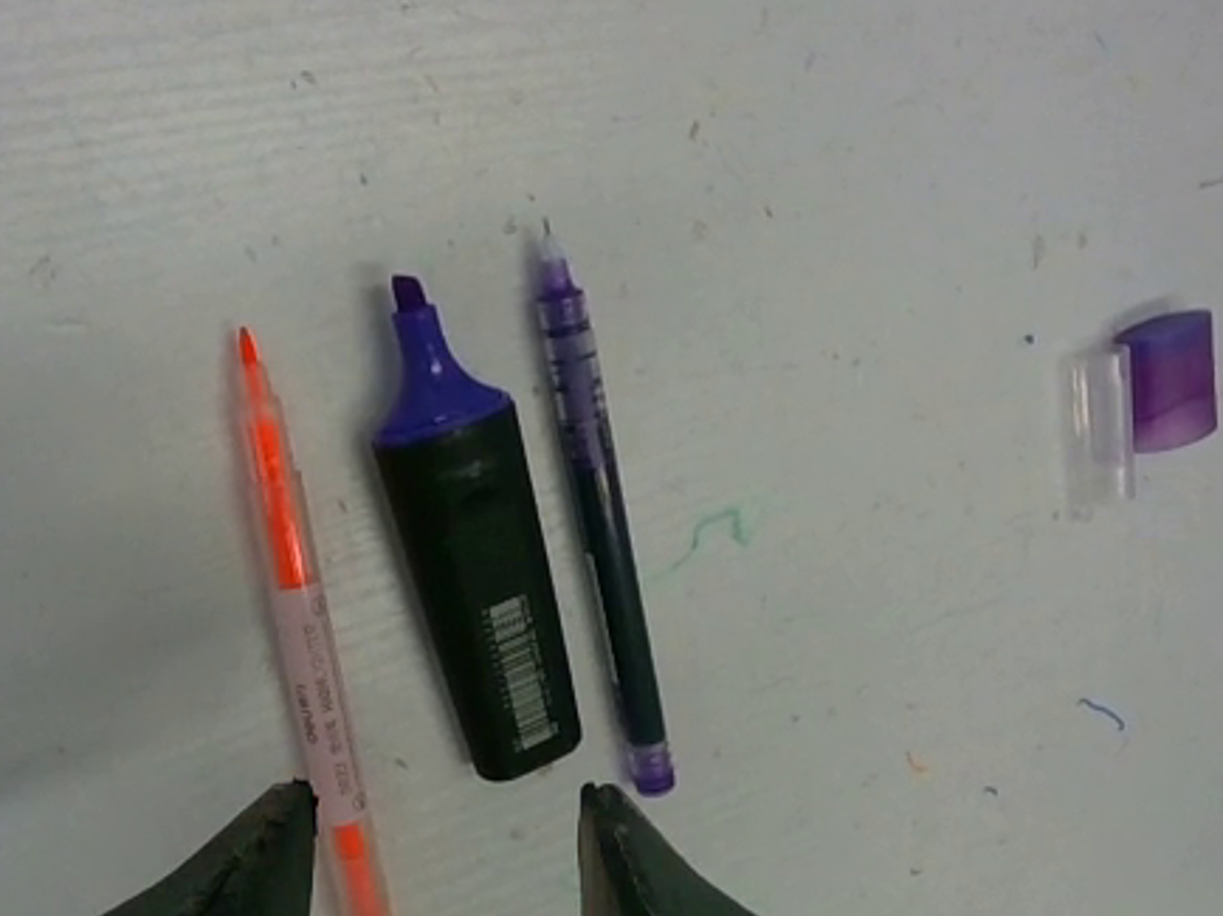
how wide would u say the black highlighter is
0.026 m

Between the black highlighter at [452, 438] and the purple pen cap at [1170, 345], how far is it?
0.197 m

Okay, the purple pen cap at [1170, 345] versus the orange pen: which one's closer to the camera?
The orange pen

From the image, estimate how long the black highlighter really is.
0.099 m

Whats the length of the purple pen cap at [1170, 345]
0.034 m

